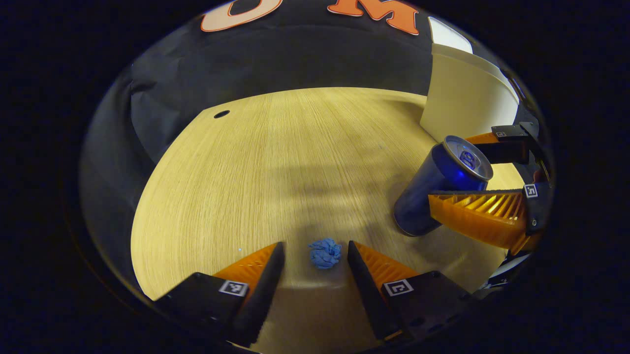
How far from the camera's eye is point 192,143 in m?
0.300

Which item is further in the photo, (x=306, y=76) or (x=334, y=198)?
(x=306, y=76)

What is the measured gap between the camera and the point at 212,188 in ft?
0.679

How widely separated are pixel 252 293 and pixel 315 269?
0.288 feet

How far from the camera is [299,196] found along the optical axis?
0.196m

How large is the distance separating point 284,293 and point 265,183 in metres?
0.161

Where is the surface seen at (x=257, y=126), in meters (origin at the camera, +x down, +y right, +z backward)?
(-0.141, -0.130, -0.321)

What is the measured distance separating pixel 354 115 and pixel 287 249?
1.113ft

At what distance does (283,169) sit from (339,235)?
0.133 m

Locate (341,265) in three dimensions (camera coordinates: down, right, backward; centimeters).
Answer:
(9.8, 2.7, -13.8)

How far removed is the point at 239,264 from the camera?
0.095 m

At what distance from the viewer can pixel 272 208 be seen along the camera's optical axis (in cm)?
18.6

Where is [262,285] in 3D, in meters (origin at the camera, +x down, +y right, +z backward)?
(0.074, -0.033, -0.073)

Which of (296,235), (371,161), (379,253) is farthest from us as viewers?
(371,161)

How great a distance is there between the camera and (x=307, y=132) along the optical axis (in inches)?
11.46

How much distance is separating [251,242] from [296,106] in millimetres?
376

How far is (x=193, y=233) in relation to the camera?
6.17 inches

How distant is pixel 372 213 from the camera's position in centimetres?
17.7

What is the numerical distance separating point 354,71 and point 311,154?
1.425 ft

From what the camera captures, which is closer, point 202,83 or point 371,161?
point 371,161

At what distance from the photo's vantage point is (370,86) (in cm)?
47.9

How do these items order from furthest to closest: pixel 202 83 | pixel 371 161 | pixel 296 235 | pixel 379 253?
pixel 202 83 → pixel 371 161 → pixel 296 235 → pixel 379 253

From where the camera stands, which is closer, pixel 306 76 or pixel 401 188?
pixel 401 188
